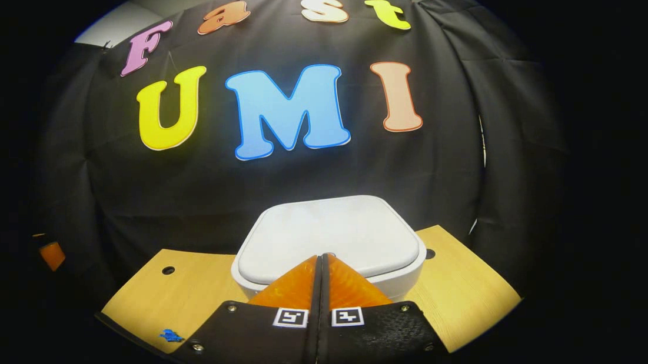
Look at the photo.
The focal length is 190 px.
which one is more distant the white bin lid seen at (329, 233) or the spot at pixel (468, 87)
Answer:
the spot at pixel (468, 87)
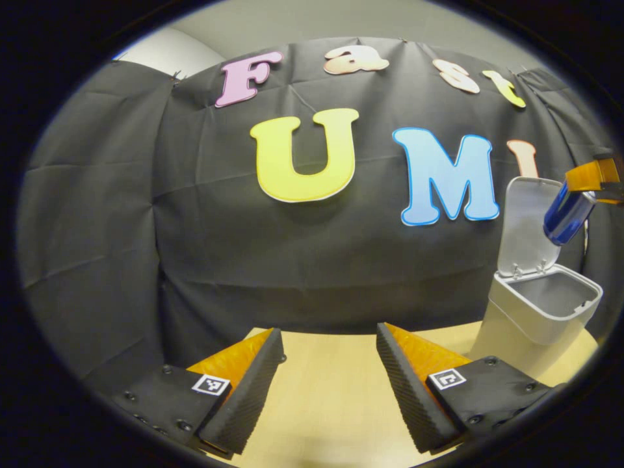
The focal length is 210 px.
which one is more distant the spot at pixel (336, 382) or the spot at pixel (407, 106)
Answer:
the spot at pixel (407, 106)
